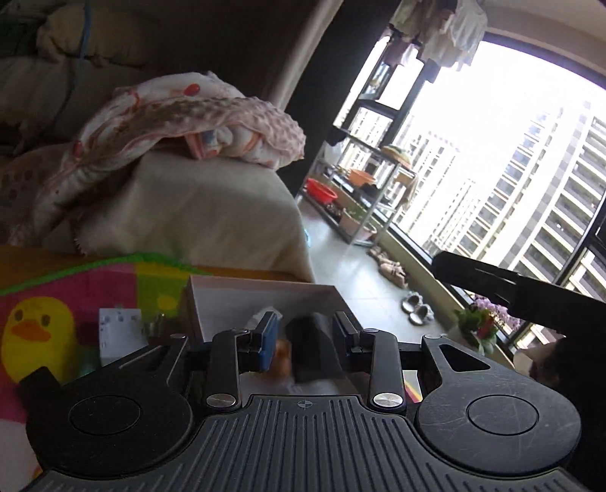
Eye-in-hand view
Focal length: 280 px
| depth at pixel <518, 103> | 5.0 feet |
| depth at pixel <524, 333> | 4.6 feet |
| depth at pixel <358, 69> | 2.9 feet |
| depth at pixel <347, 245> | 7.3 feet |
